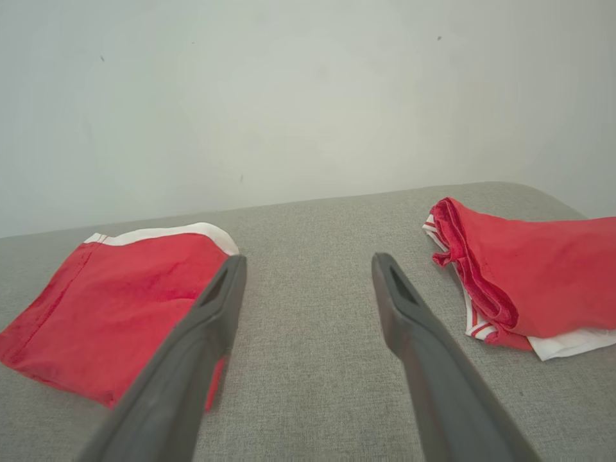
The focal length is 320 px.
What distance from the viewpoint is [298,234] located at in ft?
1.254

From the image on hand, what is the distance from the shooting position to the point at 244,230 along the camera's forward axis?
41.3 centimetres

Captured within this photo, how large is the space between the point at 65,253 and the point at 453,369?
1.637 feet

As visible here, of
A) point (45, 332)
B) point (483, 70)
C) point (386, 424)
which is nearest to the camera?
point (386, 424)

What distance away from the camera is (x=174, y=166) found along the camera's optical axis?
63.8 cm

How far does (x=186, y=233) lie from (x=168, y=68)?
0.406 m

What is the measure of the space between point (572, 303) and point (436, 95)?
461 millimetres

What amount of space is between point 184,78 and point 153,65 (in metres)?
0.055

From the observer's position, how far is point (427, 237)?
1.124 feet

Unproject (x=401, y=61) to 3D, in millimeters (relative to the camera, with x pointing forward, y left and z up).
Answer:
(546, -158, 285)

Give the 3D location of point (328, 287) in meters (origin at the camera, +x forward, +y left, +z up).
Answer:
(0.289, -0.019, -0.052)

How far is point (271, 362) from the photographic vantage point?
228 millimetres

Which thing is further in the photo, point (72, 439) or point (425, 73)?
point (425, 73)

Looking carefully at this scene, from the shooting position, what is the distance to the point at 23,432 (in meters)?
0.208

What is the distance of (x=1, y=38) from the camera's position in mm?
549

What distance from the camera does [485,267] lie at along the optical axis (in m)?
0.239

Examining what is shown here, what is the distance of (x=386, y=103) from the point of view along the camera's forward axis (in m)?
0.575

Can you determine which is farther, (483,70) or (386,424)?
(483,70)

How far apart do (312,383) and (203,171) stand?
527mm

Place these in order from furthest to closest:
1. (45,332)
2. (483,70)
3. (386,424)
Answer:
1. (483,70)
2. (45,332)
3. (386,424)

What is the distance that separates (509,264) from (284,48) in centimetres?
48.9

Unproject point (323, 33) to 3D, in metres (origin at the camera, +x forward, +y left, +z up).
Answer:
(0.533, -0.025, 0.320)

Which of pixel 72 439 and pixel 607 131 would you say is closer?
pixel 72 439
